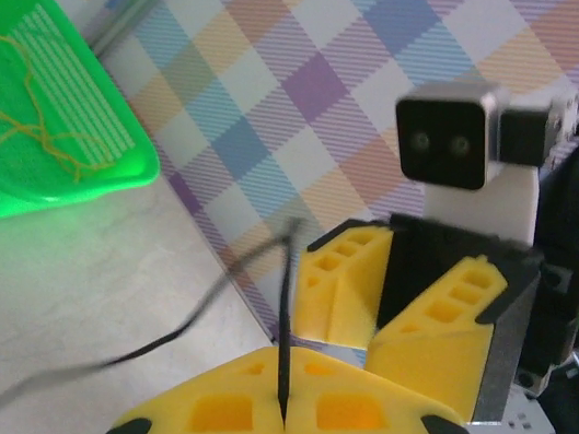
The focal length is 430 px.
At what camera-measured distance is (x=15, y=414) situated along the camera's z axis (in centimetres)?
35.3

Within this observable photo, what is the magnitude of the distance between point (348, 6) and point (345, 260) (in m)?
0.64

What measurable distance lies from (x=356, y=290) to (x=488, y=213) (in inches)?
2.65

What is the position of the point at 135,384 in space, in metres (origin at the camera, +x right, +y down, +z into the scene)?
(-0.168, 0.182, 0.465)

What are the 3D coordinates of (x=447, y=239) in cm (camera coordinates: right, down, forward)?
(7.0, 1.0, 19.2)

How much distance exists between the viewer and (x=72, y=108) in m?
0.58

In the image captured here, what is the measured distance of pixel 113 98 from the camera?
57.6 centimetres

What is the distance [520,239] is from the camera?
183 mm

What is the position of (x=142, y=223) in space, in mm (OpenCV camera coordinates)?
(-217, 10, 631)

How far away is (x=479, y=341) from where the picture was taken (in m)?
0.13

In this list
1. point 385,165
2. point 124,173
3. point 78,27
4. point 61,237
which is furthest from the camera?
point 78,27

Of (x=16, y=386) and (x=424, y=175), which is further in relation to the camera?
(x=16, y=386)

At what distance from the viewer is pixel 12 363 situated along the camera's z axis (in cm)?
37.4

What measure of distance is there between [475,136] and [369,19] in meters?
0.59

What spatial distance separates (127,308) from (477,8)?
25.62 inches

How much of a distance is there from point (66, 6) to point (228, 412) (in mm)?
830

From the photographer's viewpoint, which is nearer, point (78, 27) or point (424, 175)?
point (424, 175)

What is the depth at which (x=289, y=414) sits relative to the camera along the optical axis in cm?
6.5

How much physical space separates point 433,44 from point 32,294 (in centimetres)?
64.2

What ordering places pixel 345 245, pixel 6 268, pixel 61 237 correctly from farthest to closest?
1. pixel 61 237
2. pixel 6 268
3. pixel 345 245

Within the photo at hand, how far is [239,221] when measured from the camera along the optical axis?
0.81 m

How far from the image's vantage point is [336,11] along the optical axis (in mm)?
703

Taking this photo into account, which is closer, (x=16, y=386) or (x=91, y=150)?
(x=16, y=386)
